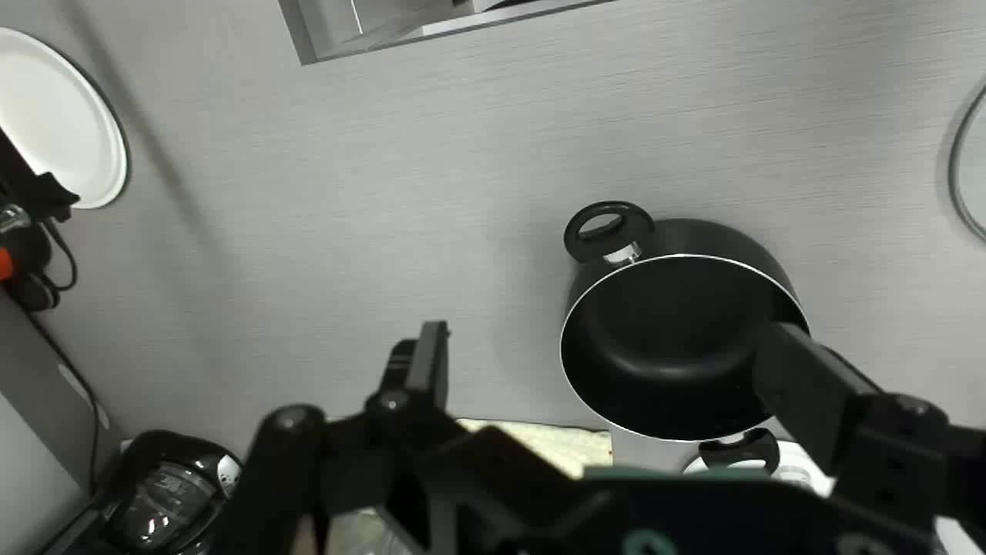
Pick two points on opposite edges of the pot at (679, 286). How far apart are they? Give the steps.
True span: about 25.6 cm
Edge pixels: (648, 435), (700, 221)
Apparent span = sqrt((700 - 648)^2 + (435 - 221)^2) = 220 px
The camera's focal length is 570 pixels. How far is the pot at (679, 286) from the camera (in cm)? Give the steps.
Depth = focal length * true span / apparent span = 570 * 25.6 / 220 = 66.3 cm
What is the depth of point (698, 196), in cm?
60.4
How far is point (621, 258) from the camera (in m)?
0.560
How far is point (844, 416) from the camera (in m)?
0.124
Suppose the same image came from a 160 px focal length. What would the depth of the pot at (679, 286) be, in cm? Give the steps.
Depth = focal length * true span / apparent span = 160 * 25.6 / 220 = 18.6 cm
